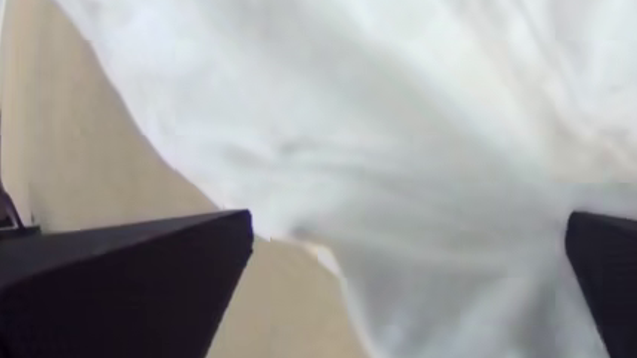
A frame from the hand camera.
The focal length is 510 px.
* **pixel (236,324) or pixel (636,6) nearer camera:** pixel (636,6)
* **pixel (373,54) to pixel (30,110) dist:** 0.460 metres
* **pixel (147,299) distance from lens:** 0.075 metres
